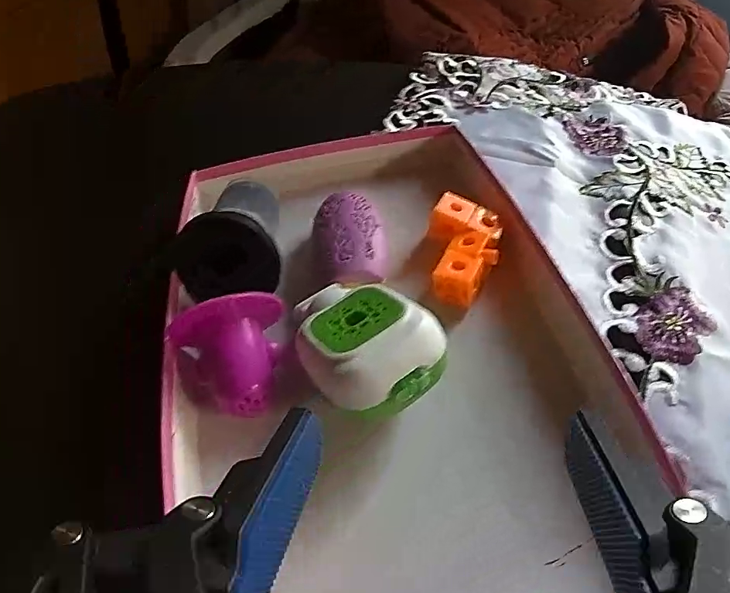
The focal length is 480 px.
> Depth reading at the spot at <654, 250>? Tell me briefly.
Somewhere near 265 mm.
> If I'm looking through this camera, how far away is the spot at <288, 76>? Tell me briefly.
Roughly 454 mm from the viewpoint.
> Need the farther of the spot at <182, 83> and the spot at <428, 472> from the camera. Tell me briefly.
The spot at <182, 83>.
